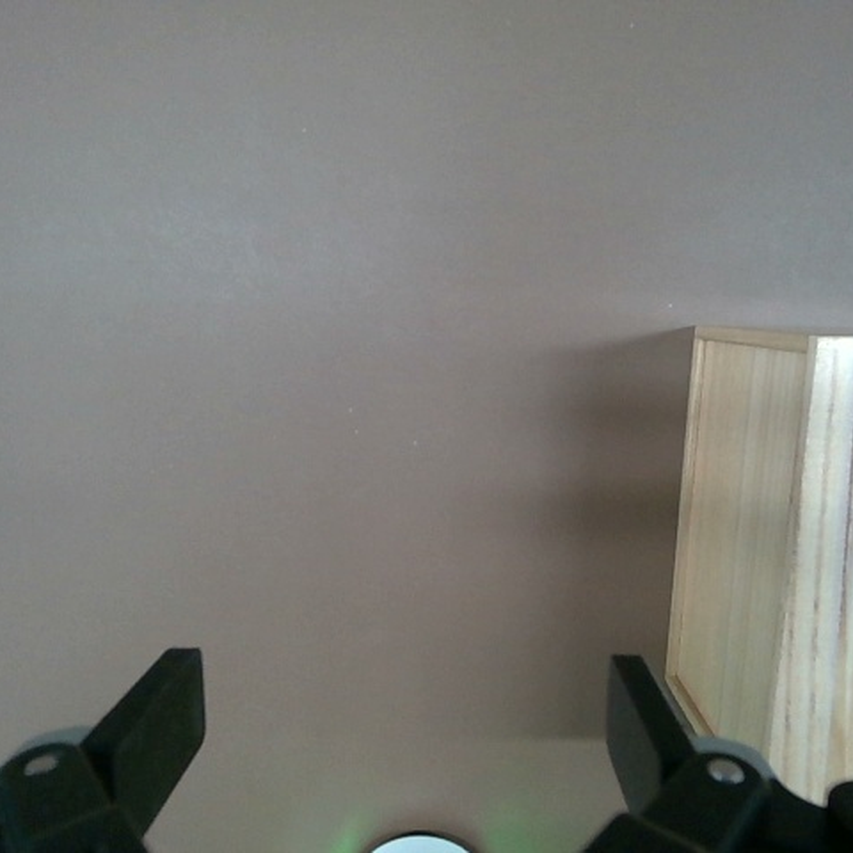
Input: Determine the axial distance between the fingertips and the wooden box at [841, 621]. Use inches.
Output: 10.7 in
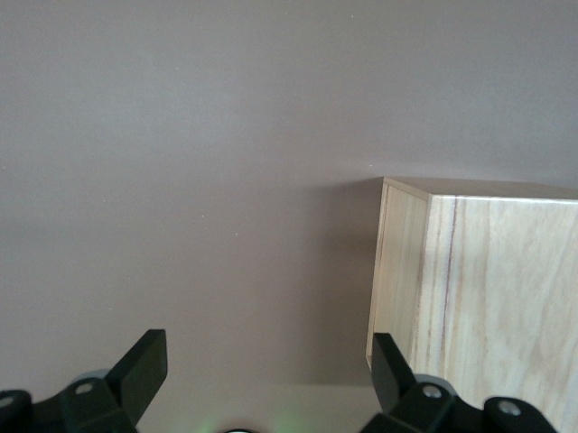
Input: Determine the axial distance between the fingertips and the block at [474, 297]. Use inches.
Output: 9.9 in
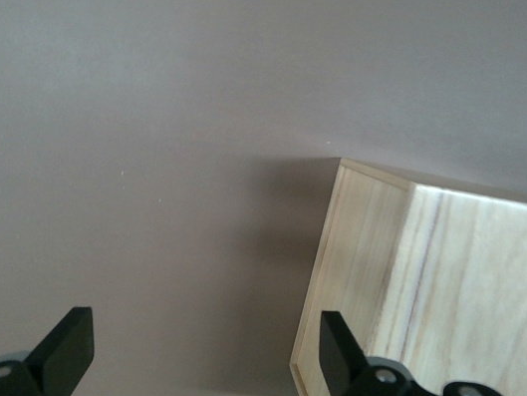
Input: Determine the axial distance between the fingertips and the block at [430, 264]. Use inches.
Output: 8.4 in
